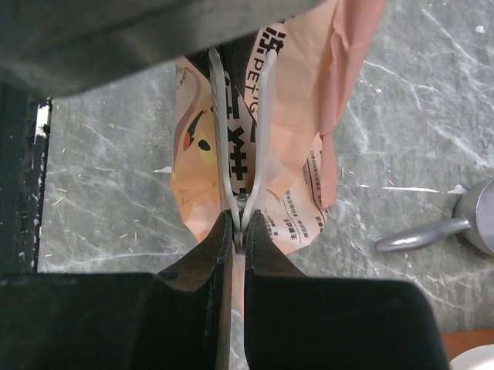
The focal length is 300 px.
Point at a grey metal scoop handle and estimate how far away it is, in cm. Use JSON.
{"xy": [412, 239], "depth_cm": 26.4}
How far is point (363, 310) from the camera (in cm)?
3.1
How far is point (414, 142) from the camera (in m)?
0.316
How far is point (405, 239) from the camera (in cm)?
26.5
